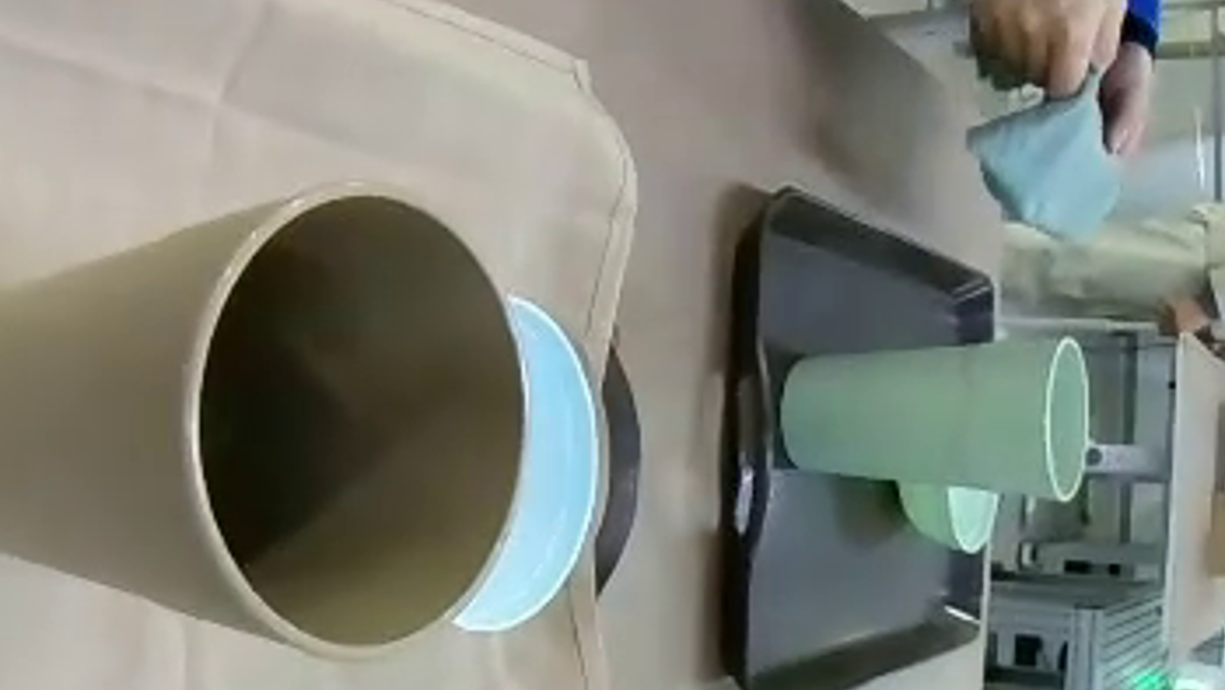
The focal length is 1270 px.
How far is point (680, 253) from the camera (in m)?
0.62
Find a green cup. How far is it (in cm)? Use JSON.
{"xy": [985, 418], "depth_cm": 64.3}
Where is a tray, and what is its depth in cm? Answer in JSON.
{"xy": [845, 597], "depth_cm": 81.2}
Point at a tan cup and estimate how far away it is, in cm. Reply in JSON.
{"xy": [246, 422], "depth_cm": 29.8}
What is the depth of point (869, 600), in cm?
85.2
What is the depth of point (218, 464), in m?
0.30
